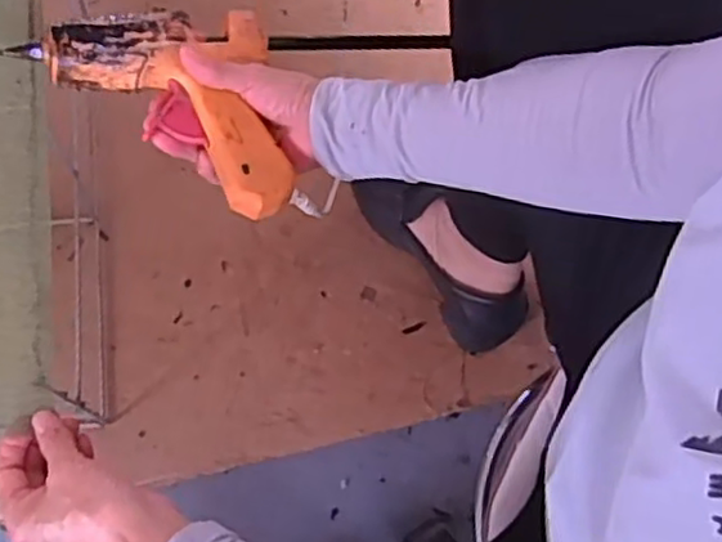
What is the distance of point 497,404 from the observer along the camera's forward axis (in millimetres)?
811

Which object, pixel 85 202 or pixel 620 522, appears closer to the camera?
pixel 620 522

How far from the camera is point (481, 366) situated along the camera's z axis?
0.822 m

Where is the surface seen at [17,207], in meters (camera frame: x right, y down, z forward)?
(-0.236, -0.043, 0.533)

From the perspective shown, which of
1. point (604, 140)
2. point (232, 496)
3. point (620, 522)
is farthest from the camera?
point (232, 496)

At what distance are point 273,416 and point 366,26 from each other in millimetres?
438

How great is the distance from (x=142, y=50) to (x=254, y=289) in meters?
0.317

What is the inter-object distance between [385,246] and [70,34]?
0.397 metres

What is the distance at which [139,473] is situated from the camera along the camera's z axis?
2.467ft

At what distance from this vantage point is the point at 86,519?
0.433m

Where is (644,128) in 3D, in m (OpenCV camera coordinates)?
(0.138, -0.072, 0.434)

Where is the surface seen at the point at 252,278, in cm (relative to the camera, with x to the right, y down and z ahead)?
(-11.1, 0.8, 81.4)

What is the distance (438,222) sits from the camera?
2.429 ft

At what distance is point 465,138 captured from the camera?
49.7cm

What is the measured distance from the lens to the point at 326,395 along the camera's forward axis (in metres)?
0.795

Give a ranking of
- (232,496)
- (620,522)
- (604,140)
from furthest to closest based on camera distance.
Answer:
(232,496) > (604,140) > (620,522)

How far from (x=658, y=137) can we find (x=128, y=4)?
25.45 inches

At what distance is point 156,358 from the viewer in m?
0.784

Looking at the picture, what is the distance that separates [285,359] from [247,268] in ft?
0.322

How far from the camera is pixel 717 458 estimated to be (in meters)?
0.285

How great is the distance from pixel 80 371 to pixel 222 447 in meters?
0.153

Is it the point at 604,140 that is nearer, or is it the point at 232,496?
the point at 604,140

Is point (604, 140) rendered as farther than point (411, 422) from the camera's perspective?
No
